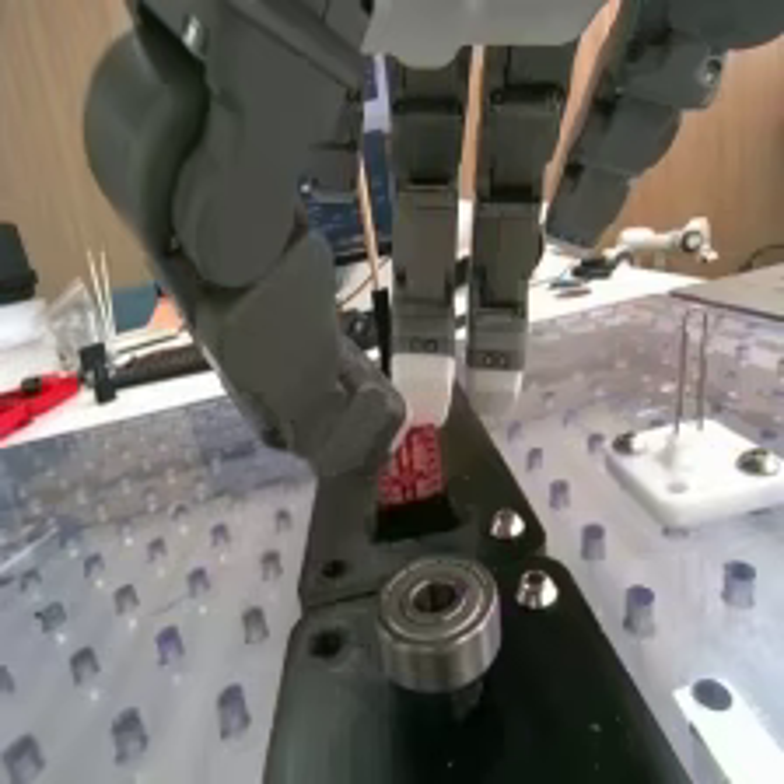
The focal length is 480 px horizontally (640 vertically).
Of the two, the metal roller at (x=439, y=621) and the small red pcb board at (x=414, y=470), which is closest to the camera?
the metal roller
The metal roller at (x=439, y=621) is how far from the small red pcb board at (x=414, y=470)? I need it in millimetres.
63 millimetres
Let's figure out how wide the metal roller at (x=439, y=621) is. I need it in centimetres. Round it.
2 centimetres
